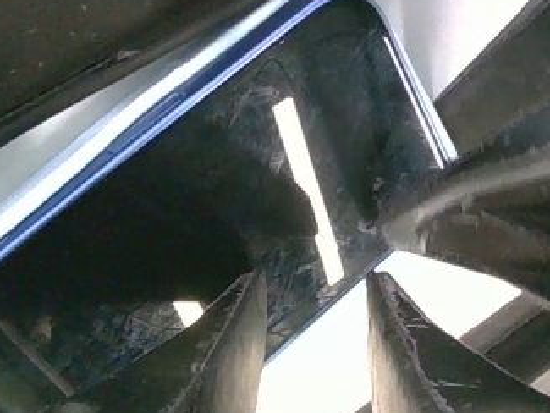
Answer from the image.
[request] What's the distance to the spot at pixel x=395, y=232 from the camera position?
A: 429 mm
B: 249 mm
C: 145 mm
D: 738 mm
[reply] C
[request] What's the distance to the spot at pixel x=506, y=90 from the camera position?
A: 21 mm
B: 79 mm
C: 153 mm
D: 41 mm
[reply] C
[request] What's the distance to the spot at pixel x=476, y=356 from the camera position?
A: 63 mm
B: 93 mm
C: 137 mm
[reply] B
